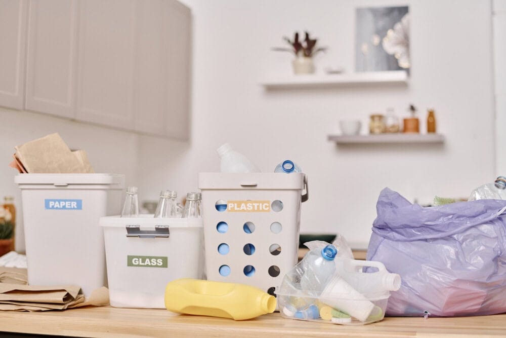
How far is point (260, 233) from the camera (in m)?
1.317
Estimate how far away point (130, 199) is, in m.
1.409
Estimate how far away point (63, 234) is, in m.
1.410
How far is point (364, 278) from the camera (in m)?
1.153
